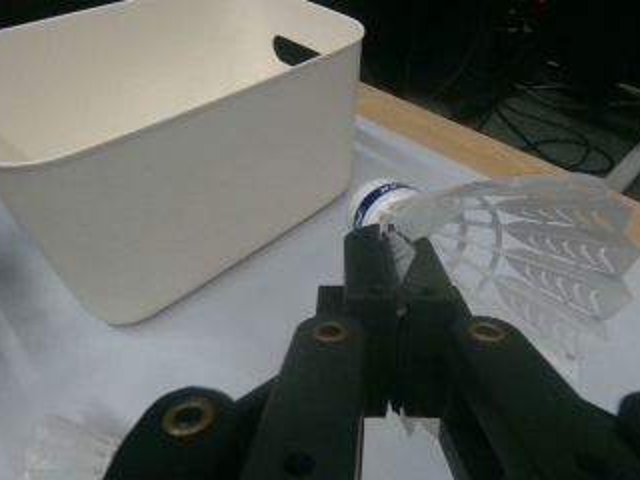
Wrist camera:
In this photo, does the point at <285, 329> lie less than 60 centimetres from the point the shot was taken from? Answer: Yes.
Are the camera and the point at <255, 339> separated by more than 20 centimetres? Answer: Yes.
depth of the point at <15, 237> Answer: That's 37.5 centimetres.
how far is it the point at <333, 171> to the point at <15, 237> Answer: Best guess: 27.4 centimetres.
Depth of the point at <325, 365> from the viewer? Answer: Looks like 6.5 centimetres.
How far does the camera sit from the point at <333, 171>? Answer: Its depth is about 36.2 centimetres.
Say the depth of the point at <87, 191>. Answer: Estimated at 22.1 centimetres.
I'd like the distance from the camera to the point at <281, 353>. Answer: 29.5 centimetres.
